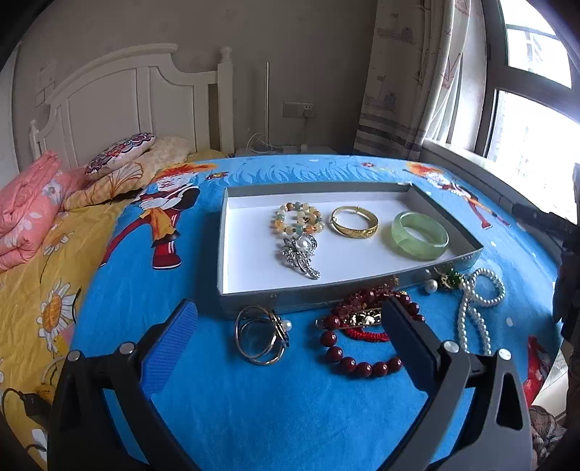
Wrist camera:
**Question:** Which is the more distant of the point at column 366, row 153 and the point at column 342, row 297?
**Answer:** point at column 366, row 153

**Question:** Which of these is closer to the viewer: the point at column 367, row 280 or the point at column 144, row 96?
**Answer:** point at column 367, row 280

**Question:** When you look at this photo, can you tell me which of the two, the point at column 256, row 120 or the point at column 302, row 337, is positioned farther away from the camera that took it?
**Answer:** point at column 256, row 120

**Question:** dist the point at column 366, row 153 to the point at column 342, row 297? Answer in inches. Leave out the unit.
**Answer:** 35.9

